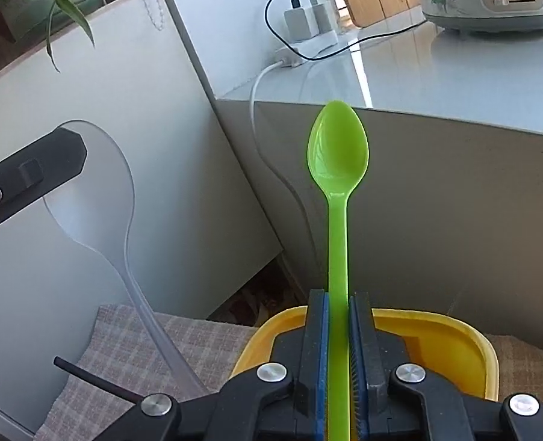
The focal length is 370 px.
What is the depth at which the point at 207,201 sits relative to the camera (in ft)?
1.953

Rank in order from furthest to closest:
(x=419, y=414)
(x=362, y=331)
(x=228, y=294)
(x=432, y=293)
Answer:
(x=228, y=294) > (x=432, y=293) > (x=362, y=331) > (x=419, y=414)

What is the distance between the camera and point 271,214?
0.638m

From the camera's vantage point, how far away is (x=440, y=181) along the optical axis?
285 mm

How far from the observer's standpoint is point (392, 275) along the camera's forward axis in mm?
433

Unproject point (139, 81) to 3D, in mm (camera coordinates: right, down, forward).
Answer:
(-192, -189, 472)

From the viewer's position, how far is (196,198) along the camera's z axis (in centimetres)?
58.2

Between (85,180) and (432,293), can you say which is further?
(432,293)

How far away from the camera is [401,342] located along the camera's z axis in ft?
0.298

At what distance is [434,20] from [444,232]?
299mm

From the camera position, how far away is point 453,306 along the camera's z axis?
14.42 inches

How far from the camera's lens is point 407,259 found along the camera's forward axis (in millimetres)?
388

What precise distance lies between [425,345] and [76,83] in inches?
19.27

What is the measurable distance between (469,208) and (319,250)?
0.290 m

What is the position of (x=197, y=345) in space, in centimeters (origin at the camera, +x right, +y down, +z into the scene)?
(-9.2, 14.7, 42.0)

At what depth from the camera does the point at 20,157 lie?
0.331 feet

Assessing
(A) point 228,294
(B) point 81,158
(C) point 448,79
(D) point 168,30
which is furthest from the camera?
(A) point 228,294

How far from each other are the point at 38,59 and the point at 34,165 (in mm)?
404

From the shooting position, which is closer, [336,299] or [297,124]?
[336,299]

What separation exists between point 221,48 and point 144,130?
166 millimetres

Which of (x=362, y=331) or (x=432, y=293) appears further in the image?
(x=432, y=293)

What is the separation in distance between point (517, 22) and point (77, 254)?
0.650 m

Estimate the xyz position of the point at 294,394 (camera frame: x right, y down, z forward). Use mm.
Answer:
(4, 39, 77)
